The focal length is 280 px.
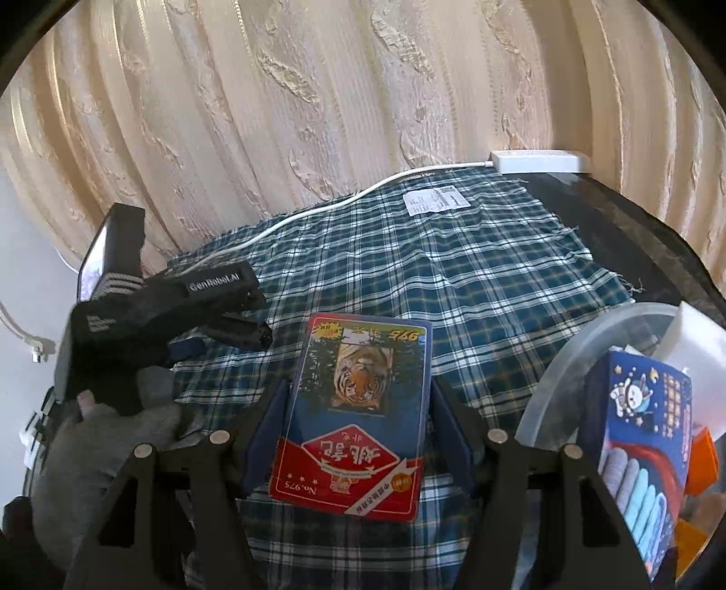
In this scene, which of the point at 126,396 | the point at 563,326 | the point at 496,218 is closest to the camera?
the point at 126,396

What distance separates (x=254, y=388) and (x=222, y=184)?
0.359 meters

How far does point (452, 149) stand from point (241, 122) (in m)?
0.328

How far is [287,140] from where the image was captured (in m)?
0.356

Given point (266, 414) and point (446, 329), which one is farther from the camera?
point (446, 329)

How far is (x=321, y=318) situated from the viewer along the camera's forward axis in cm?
12.9

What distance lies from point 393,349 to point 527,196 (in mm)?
309

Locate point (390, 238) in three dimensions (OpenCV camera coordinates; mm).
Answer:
(36, -79, 297)

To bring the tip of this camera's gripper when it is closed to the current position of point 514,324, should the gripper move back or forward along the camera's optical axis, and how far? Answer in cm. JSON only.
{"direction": "forward", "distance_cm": 4.3}

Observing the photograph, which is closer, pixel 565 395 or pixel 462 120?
pixel 565 395

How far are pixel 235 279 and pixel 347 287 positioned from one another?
0.383ft

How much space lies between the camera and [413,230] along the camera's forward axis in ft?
0.968

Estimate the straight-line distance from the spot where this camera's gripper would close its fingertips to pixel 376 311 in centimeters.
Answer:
9.9

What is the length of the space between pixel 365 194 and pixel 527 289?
30.1cm

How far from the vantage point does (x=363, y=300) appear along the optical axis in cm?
23.6

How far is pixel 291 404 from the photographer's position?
0.108 m

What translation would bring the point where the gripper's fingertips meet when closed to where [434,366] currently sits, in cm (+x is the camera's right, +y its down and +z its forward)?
(4.8, -0.1, 4.1)

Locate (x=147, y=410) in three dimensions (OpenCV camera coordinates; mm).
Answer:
(-110, 52, 108)

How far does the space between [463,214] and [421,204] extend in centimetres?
6.3

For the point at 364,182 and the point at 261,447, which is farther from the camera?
the point at 364,182

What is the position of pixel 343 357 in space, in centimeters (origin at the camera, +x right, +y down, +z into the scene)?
(-0.6, 2.0, 11.7)

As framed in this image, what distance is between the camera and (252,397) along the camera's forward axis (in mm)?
195

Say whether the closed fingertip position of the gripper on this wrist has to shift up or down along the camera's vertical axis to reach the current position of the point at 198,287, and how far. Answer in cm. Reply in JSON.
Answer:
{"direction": "up", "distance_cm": 4.9}

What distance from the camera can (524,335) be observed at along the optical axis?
0.535 ft

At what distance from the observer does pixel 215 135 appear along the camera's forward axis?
1.042 ft

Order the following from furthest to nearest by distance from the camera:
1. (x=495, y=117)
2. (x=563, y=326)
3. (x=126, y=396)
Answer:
(x=495, y=117), (x=563, y=326), (x=126, y=396)

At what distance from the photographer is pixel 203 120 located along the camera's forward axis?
295mm
